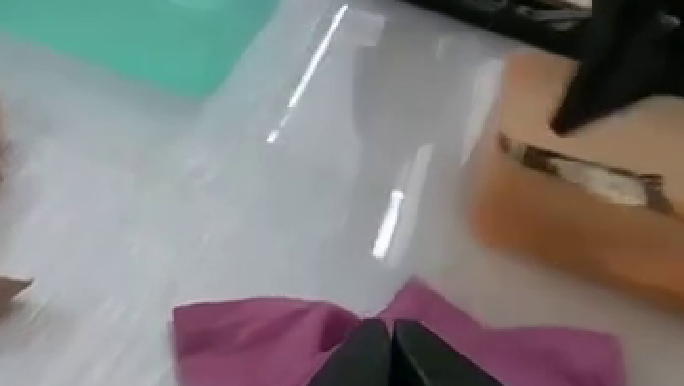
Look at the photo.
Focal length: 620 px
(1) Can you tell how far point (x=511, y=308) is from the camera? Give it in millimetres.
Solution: ~343 mm
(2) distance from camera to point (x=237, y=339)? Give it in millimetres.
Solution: ~282 mm
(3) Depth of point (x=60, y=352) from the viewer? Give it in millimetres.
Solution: ~267 mm
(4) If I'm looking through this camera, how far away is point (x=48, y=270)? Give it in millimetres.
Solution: ~295 mm
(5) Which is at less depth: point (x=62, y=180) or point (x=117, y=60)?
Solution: Point (x=62, y=180)
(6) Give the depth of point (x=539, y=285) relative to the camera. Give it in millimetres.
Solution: ~360 mm
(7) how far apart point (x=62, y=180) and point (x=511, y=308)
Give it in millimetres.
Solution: ~257 mm
